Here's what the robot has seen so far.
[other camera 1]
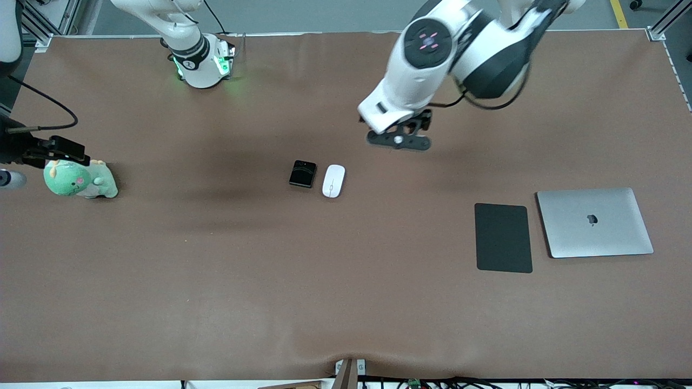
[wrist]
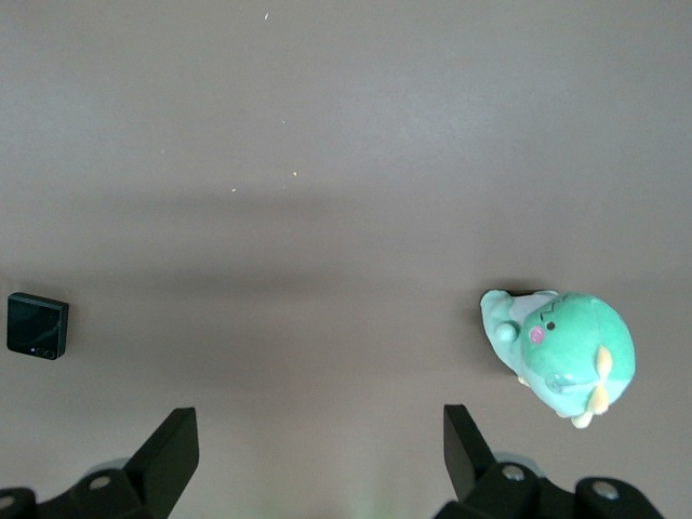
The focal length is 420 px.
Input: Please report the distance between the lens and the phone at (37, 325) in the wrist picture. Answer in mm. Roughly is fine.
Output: Somewhere near 566 millimetres.
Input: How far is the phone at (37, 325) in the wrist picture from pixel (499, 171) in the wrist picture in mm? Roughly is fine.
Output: It comes to 644 millimetres.
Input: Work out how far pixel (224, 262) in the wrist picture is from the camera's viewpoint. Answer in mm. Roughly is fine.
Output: Close to 553 millimetres.
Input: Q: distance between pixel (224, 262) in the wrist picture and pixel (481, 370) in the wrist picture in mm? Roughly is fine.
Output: Best guess: 381 millimetres.
